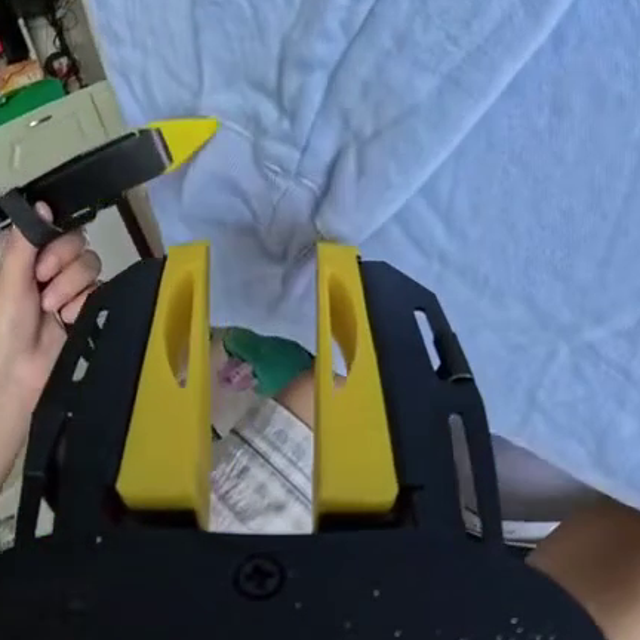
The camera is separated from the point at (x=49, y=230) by 0.21 meters.
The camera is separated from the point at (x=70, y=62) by 1.94 meters.
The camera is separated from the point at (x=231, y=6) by 0.21 meters.
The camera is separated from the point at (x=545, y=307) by 0.22 meters.
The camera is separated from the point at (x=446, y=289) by 0.27 meters.
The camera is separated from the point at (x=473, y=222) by 0.23 meters.
